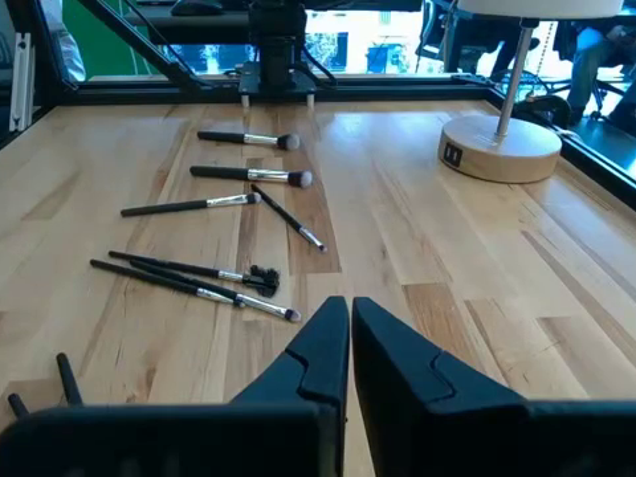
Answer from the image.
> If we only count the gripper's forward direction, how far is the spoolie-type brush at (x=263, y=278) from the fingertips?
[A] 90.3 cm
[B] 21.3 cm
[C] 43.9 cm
B
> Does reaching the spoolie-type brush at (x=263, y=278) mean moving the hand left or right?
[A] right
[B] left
B
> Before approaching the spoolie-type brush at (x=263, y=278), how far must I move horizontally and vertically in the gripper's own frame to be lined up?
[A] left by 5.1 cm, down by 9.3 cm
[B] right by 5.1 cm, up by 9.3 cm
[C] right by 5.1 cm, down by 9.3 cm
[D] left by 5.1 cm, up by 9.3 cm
A
